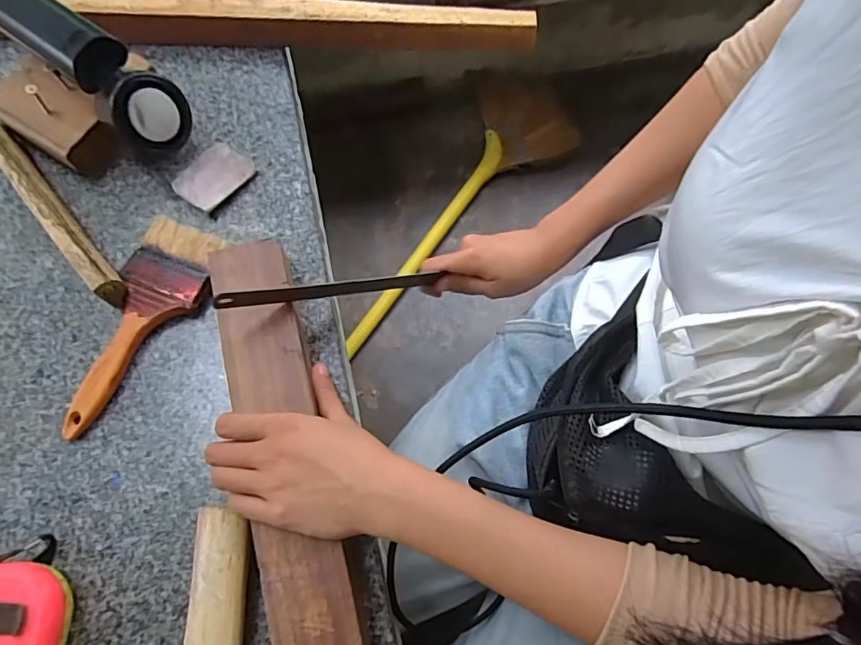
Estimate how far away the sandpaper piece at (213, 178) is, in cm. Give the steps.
Opposite edges: (187, 203), (241, 153)
Physical span across the view ~ 6.3 cm
Apparent span = sqrt((241 - 187)**2 + (203 - 153)**2) = 74 px
Focal length ~ 520 px
Depth = focal length * physical span / apparent span = 520 * 6.3 / 74 = 44.3 cm
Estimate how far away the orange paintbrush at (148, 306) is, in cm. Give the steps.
Opposite edges: (165, 217), (75, 441)
Physical span across the view ~ 18.9 cm
Apparent span = sqrt((165 - 75)**2 + (441 - 217)**2) = 241 px
Depth = focal length * physical span / apparent span = 520 * 18.9 / 241 = 40.8 cm
